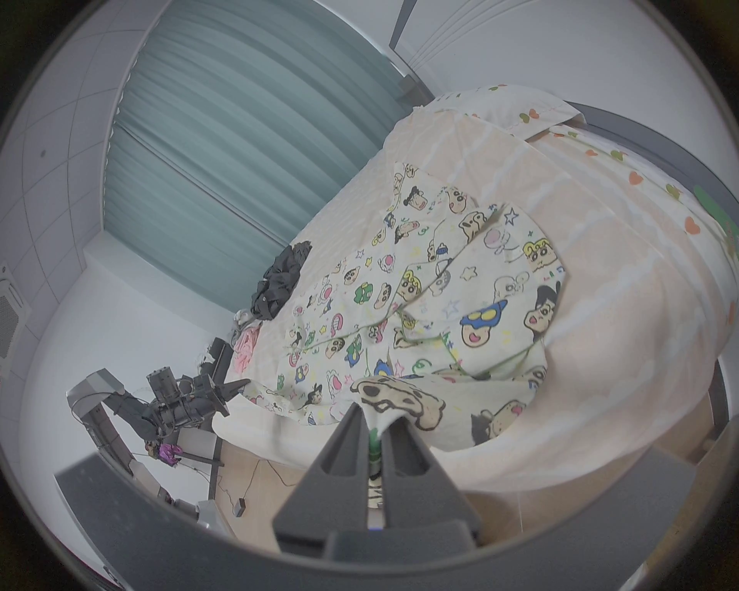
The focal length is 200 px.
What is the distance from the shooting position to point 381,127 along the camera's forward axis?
48.19 inches

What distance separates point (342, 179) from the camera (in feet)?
4.774

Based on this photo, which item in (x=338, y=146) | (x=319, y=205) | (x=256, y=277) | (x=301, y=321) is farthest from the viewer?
(x=256, y=277)

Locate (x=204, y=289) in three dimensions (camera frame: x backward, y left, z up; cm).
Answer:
(-217.9, 217.5, 8.2)

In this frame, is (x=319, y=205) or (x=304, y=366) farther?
(x=319, y=205)

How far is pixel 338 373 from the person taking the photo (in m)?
0.329

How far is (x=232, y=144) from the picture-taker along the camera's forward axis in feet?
3.744

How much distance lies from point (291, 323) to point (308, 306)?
0.080 m

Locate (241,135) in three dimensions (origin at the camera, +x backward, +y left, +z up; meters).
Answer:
(-1.101, 0.986, 1.239)

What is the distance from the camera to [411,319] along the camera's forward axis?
0.893 feet

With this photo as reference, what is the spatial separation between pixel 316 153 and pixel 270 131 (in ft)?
1.336

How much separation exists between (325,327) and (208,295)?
2773 millimetres

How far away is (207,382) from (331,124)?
1.644m

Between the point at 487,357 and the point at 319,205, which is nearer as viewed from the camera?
the point at 487,357

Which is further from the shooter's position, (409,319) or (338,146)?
(338,146)

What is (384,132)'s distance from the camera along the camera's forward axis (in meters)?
1.253

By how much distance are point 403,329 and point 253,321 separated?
933 millimetres

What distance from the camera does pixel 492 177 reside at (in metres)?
0.251

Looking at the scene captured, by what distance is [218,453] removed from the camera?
1736 millimetres

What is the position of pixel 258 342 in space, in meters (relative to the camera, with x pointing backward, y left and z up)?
(-0.839, 0.511, -0.215)

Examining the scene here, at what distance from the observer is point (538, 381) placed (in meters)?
0.122

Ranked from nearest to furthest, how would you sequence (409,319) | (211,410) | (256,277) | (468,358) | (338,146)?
(468,358), (409,319), (211,410), (338,146), (256,277)

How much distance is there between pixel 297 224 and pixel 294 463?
1780 millimetres
